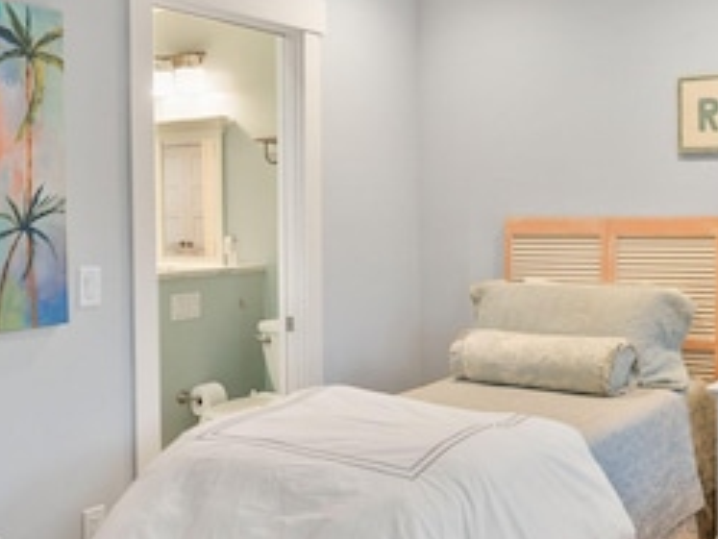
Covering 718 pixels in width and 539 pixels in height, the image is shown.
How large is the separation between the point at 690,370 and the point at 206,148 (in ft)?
8.97

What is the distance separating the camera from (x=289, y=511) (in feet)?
7.38

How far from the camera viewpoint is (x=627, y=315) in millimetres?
3473

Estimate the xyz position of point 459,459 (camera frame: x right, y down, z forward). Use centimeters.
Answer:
(24, 44, 229)

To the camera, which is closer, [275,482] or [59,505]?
[275,482]

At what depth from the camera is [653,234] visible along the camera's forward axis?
152 inches

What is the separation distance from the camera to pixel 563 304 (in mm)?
3622

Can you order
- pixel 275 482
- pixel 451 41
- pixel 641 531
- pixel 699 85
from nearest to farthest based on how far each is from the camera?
pixel 275 482 → pixel 641 531 → pixel 699 85 → pixel 451 41

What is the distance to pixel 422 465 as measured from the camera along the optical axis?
88.9 inches

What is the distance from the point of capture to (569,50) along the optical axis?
4.10 meters

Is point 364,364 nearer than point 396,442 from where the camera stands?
No

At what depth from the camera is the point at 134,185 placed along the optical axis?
3.32 m

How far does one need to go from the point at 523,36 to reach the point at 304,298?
1488mm

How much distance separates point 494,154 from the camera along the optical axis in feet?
14.2

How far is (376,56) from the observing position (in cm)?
433

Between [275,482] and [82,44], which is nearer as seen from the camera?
[275,482]

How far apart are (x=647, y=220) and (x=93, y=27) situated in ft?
7.14

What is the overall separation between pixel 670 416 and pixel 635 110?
4.54 ft

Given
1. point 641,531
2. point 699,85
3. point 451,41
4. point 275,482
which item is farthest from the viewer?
point 451,41

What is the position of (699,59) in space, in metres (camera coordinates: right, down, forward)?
(1.36, -0.85, 3.75)

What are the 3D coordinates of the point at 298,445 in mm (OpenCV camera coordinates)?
(-136, 426, 2448)

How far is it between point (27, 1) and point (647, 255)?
7.89ft

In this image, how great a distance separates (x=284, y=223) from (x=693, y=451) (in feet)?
5.97
